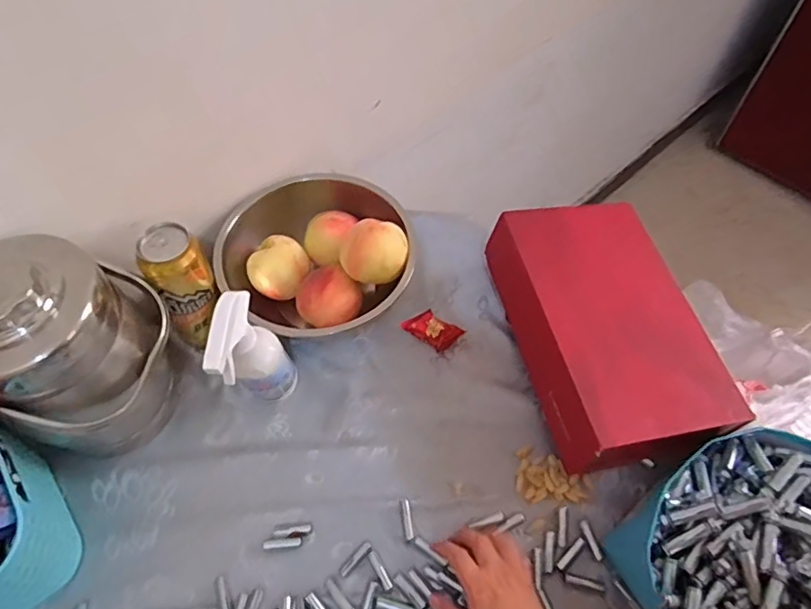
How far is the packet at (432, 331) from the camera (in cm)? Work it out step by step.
Opposite edges: (400, 324), (465, 331)
Actual size: about 8.1 cm
Apparent size = sqrt((465 - 400)^2 + (331 - 324)^2) = 65 px
Focal length: about 560 px
Depth = focal length * actual size / apparent size = 560 * 8.1 / 65 = 69.8 cm
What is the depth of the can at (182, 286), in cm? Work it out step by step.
Opposite edges: (141, 235), (206, 343)
Actual size: about 14.2 cm
Apparent size = sqrt((206 - 141)^2 + (343 - 235)^2) = 126 px
Depth = focal length * actual size / apparent size = 560 * 14.2 / 126 = 63.1 cm
